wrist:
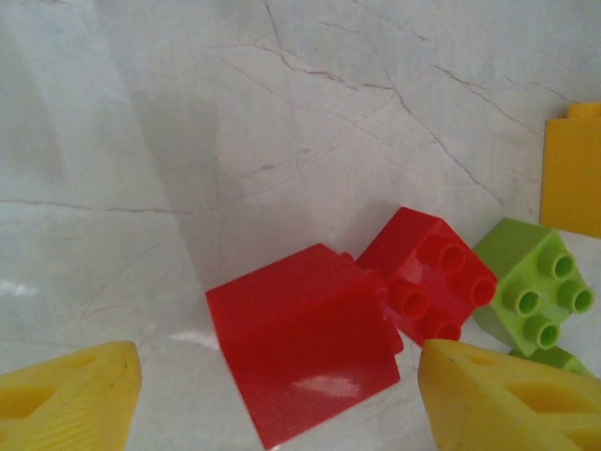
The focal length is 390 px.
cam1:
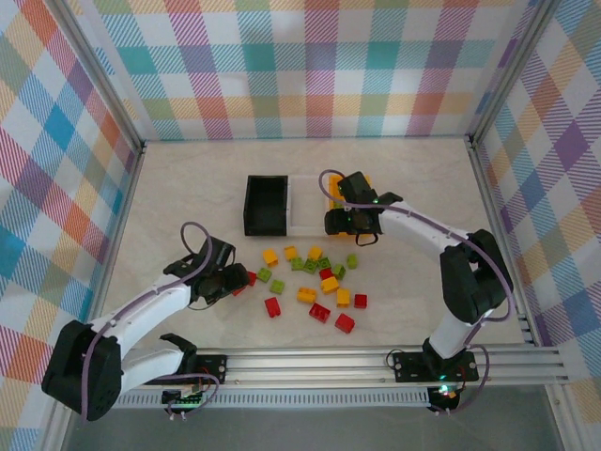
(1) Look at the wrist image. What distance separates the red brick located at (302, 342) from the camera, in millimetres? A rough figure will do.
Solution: Estimated at 89mm.
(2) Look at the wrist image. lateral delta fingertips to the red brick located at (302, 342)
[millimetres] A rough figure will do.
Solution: Something like 5mm to the right.
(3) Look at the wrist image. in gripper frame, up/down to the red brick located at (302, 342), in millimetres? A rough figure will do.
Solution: Looks like 7mm up.
